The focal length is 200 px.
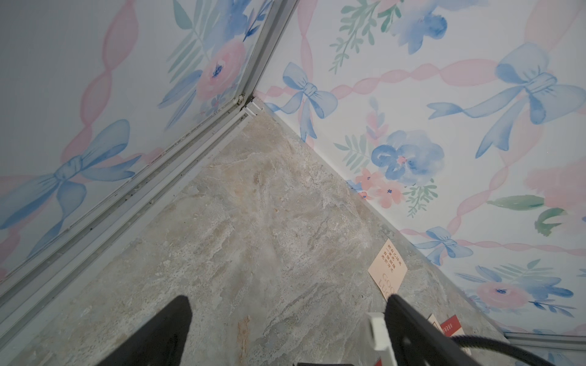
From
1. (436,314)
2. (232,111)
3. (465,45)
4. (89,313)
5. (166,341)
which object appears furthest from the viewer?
(436,314)

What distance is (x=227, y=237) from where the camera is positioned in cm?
34.0

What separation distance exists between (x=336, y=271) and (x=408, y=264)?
0.283 meters

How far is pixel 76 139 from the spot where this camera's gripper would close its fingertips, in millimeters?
240

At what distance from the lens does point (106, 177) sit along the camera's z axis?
278 millimetres

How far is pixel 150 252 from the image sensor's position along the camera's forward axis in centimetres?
27.8

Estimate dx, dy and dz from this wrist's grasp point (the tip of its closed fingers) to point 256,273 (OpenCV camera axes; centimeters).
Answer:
(-5.3, 8.6, 24.8)

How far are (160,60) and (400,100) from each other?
42.3 centimetres

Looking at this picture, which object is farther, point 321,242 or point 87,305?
point 321,242

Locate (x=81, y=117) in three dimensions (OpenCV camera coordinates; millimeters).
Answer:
(-184, -58, 181)

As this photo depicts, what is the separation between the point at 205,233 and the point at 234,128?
0.226 meters

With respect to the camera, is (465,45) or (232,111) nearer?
(465,45)

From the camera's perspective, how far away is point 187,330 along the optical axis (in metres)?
0.092

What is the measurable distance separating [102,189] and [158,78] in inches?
6.83

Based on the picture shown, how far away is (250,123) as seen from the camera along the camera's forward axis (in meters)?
0.468

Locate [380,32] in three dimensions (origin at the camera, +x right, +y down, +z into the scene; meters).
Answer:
(0.165, -0.260, 0.368)

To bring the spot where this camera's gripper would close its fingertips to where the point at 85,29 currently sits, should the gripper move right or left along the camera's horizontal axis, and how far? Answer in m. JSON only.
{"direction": "left", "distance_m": 0.137}

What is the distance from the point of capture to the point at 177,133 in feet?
1.257

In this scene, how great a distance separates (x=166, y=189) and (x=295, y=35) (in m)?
0.375

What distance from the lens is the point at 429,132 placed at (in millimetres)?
440

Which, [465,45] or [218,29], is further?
[465,45]

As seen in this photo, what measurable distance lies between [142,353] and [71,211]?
0.302 metres

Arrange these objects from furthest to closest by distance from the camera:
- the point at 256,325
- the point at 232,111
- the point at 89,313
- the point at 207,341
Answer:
the point at 232,111 > the point at 256,325 > the point at 207,341 > the point at 89,313

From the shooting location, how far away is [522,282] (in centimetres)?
58.8

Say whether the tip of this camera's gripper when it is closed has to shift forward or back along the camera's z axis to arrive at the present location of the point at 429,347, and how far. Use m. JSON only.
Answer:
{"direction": "back", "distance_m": 0.030}

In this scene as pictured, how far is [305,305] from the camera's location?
1.205 feet

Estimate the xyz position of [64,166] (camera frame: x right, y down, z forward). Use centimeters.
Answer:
(-22.1, -1.9, 20.2)
